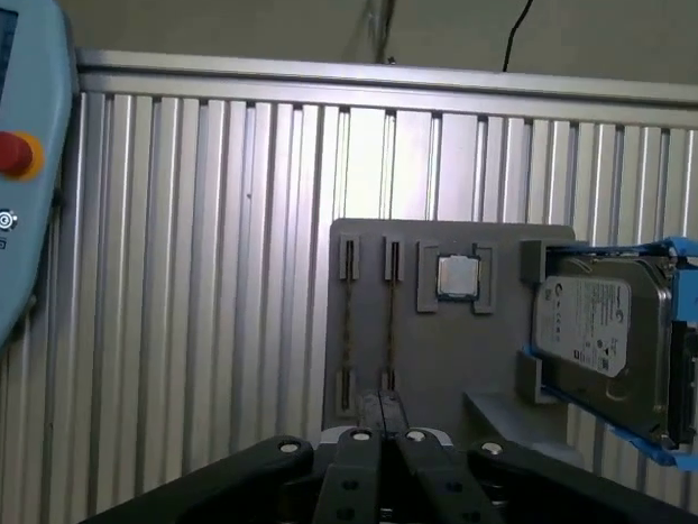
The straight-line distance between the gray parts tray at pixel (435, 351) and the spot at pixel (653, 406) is 16.4 cm.
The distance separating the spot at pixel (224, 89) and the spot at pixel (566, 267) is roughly 30.7 cm.
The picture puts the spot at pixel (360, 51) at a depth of 109.7 cm.
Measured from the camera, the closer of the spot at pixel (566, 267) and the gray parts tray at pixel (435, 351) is the spot at pixel (566, 267).
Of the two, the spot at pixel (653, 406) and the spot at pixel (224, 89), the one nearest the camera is the spot at pixel (653, 406).
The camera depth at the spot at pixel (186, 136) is 37.3 cm.
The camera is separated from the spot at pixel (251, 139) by 37.6 cm.
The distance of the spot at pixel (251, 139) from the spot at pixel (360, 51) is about 84.1 cm.
